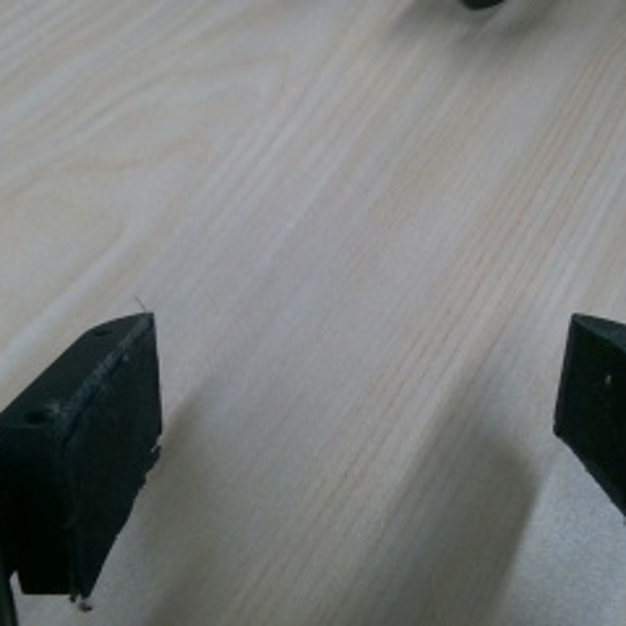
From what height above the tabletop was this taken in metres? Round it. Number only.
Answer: 0.11
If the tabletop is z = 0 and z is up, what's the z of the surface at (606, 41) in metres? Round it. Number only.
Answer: 0.00
